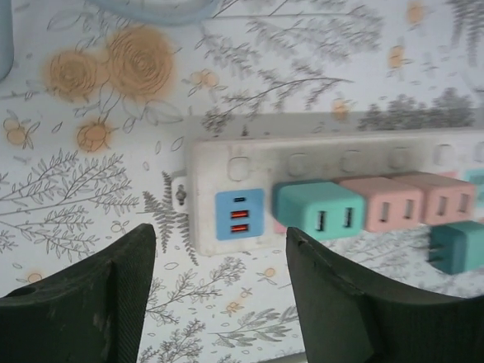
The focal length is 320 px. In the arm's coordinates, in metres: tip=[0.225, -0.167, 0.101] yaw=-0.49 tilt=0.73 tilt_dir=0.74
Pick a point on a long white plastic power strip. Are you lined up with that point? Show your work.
Long white plastic power strip: at (246, 166)
Going straight down, the gripper lands at: (193, 203)
Offset right in the picture ≈ 0.034 m
Offset up in the picture ≈ 0.023 m
Picture right, in the arm's axes = (cos(yaw), sin(yaw)) = (cos(-0.49), sin(-0.49)) = (0.882, -0.471)
Picture up, in the arm's axes = (-sin(yaw), cos(yaw)) = (0.471, 0.882)
Move = offset right · picture right + offset up · picture up = 0.034 · (0.882, -0.471) + 0.023 · (0.471, 0.882) = (0.041, 0.004) m
Target = tip + move = (0.225, -0.167) + (0.041, 0.004) = (0.266, -0.163) m
Distance to move = √(0.041² + 0.004²) = 0.041 m
Lined up (within 0.02 m)? 0.041 ≥ 0.02, so no
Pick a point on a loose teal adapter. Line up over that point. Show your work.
Loose teal adapter: at (457, 247)
Going straight down, the gripper lands at: (193, 203)
Offset right in the picture ≈ 0.239 m
Offset up in the picture ≈ -0.057 m
Picture right, in the arm's axes = (cos(yaw), sin(yaw)) = (cos(-0.49), sin(-0.49)) = (0.882, -0.471)
Picture up, in the arm's axes = (-sin(yaw), cos(yaw)) = (0.471, 0.882)
Move = offset right · picture right + offset up · picture up = 0.239 · (0.882, -0.471) + (-0.057) · (0.471, 0.882) = (0.184, -0.163) m
Target = tip + move = (0.225, -0.167) + (0.184, -0.163) = (0.409, -0.330) m
Distance to move = √(0.184² + (-0.163)²) = 0.246 m
Lined up before moving (within 0.02 m)? 0.246 ≥ 0.02, so no
